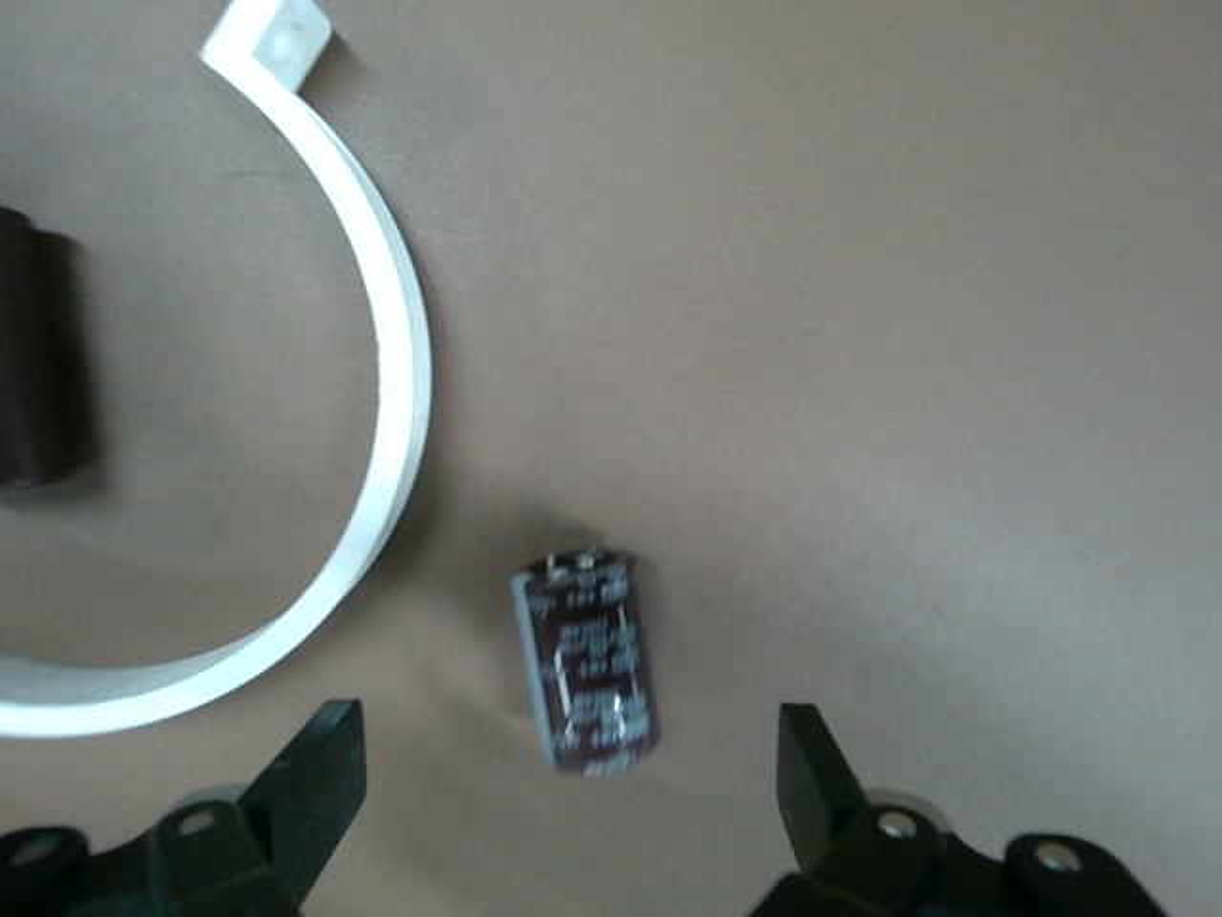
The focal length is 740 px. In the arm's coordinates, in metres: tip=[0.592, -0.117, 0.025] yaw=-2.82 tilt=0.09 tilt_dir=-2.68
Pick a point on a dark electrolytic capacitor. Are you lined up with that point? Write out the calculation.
Dark electrolytic capacitor: at (589, 660)
Where the gripper would land: (570, 736)
Gap right in the picture ≈ 0.005 m
Gap up in the picture ≈ 0.017 m
Picture right, in the arm's axes = (cos(yaw), sin(yaw)) = (cos(-2.82), sin(-2.82)) = (-0.949, -0.316)
Picture up, in the arm's axes = (-sin(yaw), cos(yaw)) = (0.316, -0.949)
Move = gap right * picture right + gap up * picture up = 0.005 * (-0.949, -0.316) + 0.017 * (0.316, -0.949) = (0.001, -0.018) m
Goal = tip + move = (0.592, -0.117) + (0.001, -0.018) = (0.593, -0.135) m
Length of the move = sqrt(0.001^2 + (-0.018)^2) = 0.018 m
Lined up (within 0.02 m)? 0.018 < 0.02, so yes
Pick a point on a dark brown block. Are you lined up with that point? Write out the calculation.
Dark brown block: at (39, 365)
Where the gripper would land: (570, 736)
Gap right in the picture ≈ -0.121 m
Gap up in the picture ≈ 0.087 m
Picture right, in the arm's axes = (cos(yaw), sin(yaw)) = (cos(-2.82), sin(-2.82)) = (-0.949, -0.316)
Picture up, in the arm's axes = (-sin(yaw), cos(yaw)) = (0.316, -0.949)
Move = gap right * picture right + gap up * picture up = -0.121 * (-0.949, -0.316) + 0.087 * (0.316, -0.949) = (0.142, -0.044) m
Goal = tip + move = (0.592, -0.117) + (0.142, -0.044) = (0.734, -0.161) m
Length of the move = sqrt(0.142^2 + (-0.044)^2) = 0.149 m
Lined up (within 0.02 m)? 0.149 >= 0.02, so no
